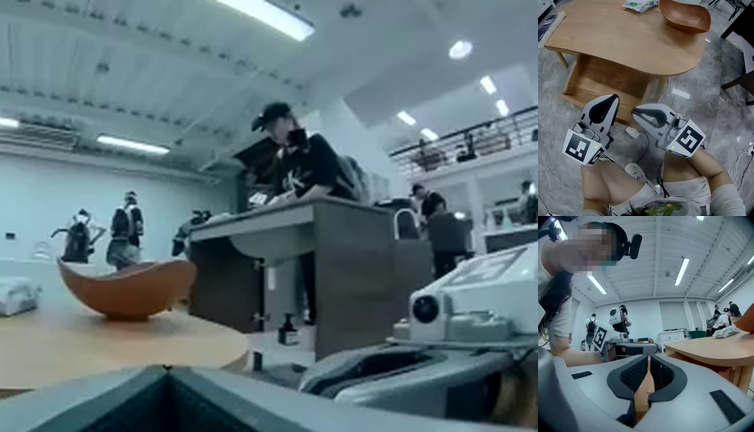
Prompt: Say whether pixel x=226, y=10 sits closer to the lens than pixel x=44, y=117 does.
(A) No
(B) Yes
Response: B

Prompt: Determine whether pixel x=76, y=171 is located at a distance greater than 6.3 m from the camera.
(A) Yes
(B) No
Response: B

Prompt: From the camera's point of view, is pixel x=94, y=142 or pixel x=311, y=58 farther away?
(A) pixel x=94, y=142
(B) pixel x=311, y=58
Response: A

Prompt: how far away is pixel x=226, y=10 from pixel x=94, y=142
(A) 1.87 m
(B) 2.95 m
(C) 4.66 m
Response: B

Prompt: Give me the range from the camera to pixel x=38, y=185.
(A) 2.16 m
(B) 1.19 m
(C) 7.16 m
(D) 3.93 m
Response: D

